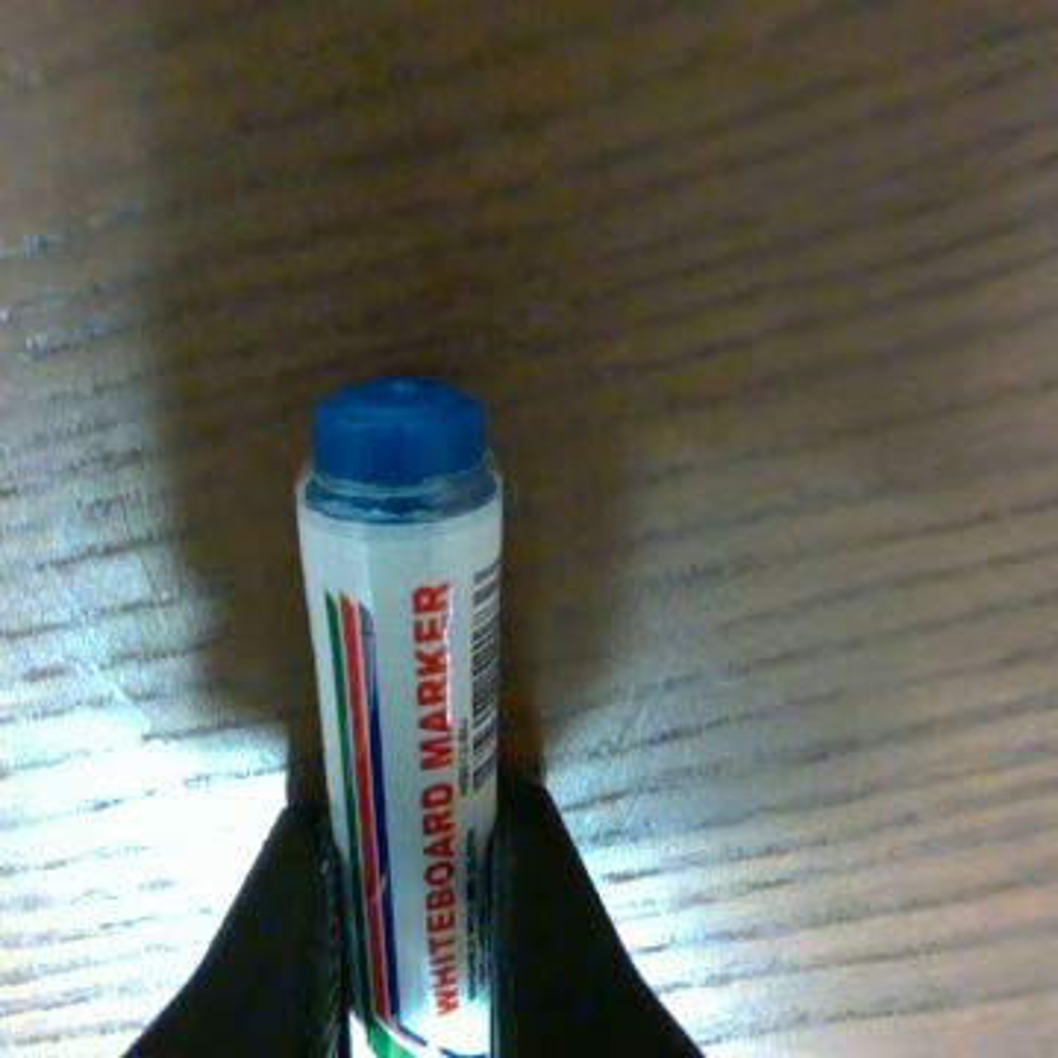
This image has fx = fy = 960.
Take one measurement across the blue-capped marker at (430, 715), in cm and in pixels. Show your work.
Actual size ≈ 1.4 cm
Edges: (321, 715), (495, 715)
Size in the image = 495 - 321 = 174 px
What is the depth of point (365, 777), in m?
0.074
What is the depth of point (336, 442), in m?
0.069
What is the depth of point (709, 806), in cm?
9.6
